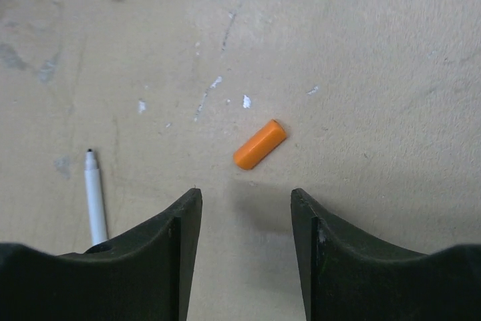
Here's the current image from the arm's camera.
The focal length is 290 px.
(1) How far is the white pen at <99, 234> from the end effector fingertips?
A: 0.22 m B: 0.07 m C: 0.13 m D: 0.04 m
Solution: C
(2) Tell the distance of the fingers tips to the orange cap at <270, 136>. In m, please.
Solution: 0.03 m
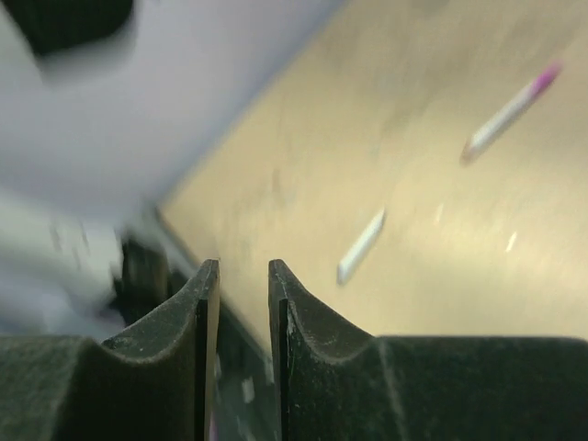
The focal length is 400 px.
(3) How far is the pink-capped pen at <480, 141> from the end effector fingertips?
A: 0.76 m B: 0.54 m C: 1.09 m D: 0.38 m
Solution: D
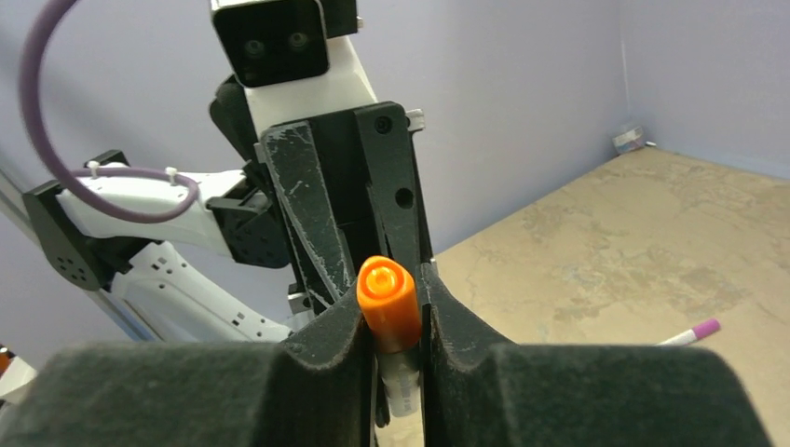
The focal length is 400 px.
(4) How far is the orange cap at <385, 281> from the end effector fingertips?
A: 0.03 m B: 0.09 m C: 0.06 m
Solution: C
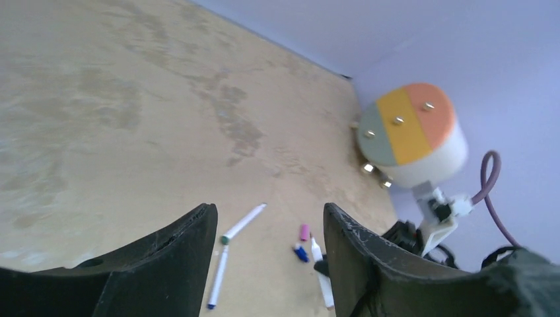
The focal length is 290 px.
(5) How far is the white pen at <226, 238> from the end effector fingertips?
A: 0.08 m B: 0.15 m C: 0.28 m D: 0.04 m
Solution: C
